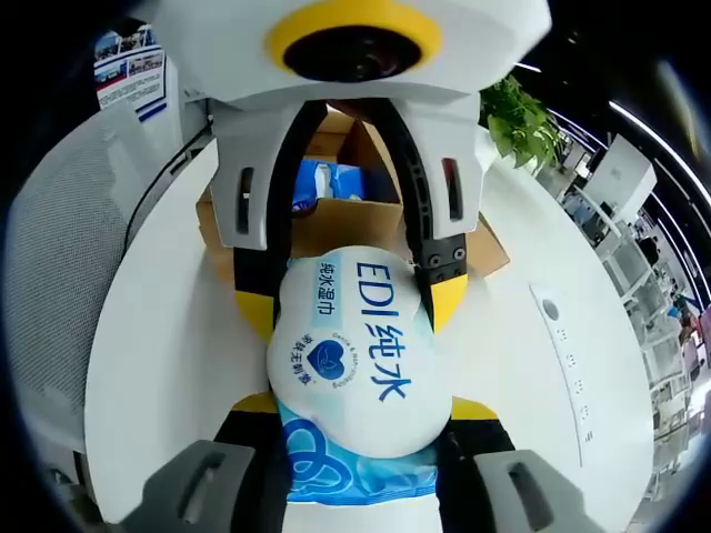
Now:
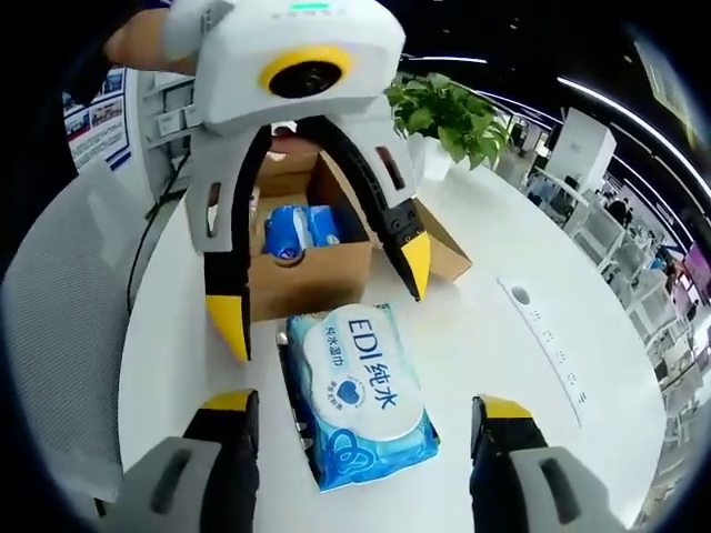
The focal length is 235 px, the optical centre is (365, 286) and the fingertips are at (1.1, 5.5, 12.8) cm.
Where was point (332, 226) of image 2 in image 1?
[359, 187]
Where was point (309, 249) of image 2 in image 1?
[324, 199]
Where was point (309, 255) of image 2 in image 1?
[323, 206]
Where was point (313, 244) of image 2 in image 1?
[332, 197]
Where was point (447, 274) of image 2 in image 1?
[481, 267]
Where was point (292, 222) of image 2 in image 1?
[314, 176]
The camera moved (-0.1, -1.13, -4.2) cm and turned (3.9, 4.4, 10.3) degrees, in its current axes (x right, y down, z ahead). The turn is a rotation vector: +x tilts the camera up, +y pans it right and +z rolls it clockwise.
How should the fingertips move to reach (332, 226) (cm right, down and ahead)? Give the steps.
In image 1: (359, 187)
Lens distortion: too large to triangulate
Estimated depth: about 27.8 cm
Right of the camera: about -4.0 cm
Down from the camera: about -7.3 cm
From the fingertips = (right, down, depth) - fingertips = (-4.0, -7.3, 27.8) - (1.1, 5.5, 12.8) = (-5.1, -12.8, 15.0) cm
If I closed now, would that point be between the fingertips? no
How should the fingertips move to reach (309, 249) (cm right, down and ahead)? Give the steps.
In image 1: (324, 199)
Lens distortion: too large to triangulate
Estimated depth: about 19.1 cm
Right of the camera: about -4.7 cm
Down from the camera: about -3.1 cm
From the fingertips = (right, down, depth) - fingertips = (-4.7, -3.1, 19.1) - (1.1, 5.5, 12.8) = (-5.8, -8.6, 6.3) cm
If I closed now, would that point be between the fingertips? no
